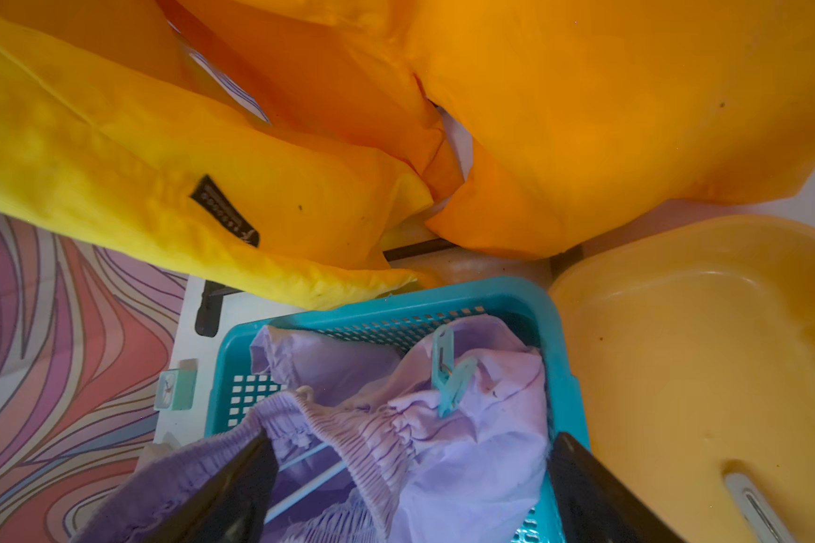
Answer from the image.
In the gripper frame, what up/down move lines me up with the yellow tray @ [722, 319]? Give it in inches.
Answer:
It's 1.8 inches down in the gripper's frame.
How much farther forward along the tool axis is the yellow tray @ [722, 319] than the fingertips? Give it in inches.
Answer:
5.2 inches in the pointing direction.
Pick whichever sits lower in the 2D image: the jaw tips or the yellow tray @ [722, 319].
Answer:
In the 2D image, the jaw tips appear lower than the yellow tray @ [722, 319].
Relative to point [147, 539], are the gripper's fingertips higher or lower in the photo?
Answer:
The gripper's fingertips are higher in the photo.
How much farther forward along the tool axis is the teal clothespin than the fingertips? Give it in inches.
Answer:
3.2 inches in the pointing direction.
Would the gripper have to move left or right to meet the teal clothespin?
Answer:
Right.
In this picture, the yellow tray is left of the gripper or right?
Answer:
Should be right.
